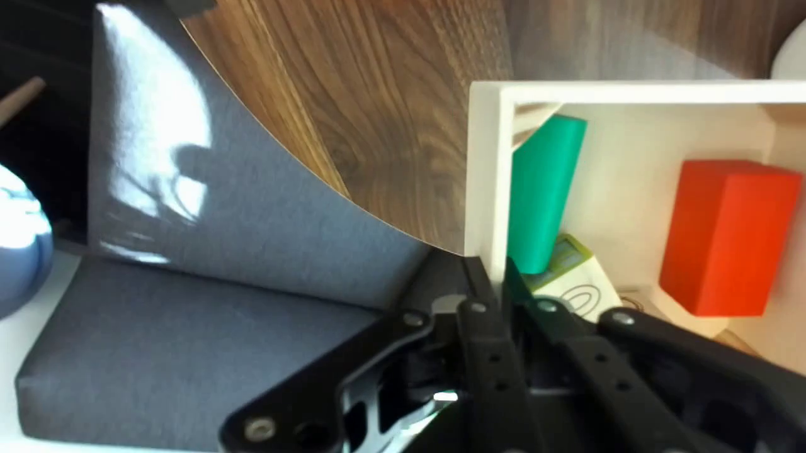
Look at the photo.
The distance between the camera and the red block at pixel (724, 239) comes out to 190 millimetres.
Taking its longest dimension, the red block at pixel (724, 239) measures about 69 millimetres.
